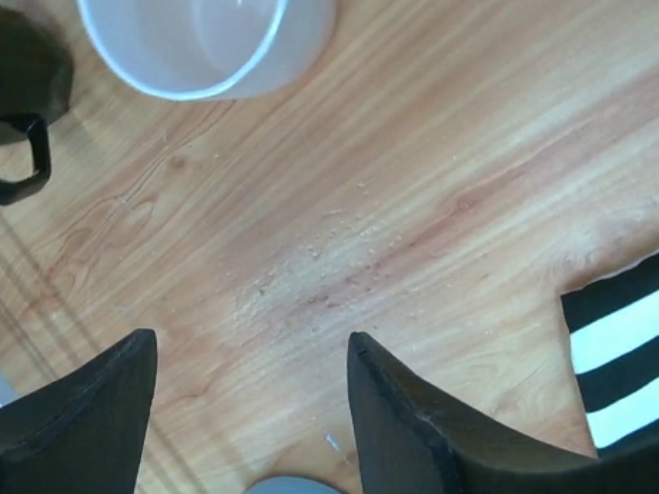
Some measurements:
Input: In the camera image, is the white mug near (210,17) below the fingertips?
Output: no
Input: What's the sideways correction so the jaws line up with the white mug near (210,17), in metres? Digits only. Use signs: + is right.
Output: -0.027
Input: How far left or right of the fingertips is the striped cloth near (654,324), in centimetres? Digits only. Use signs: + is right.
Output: 17.4
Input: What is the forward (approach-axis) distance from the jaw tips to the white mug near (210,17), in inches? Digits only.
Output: 8.3
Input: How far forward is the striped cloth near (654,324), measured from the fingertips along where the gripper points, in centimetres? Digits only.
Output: 5.8
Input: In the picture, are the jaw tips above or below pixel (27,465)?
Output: above
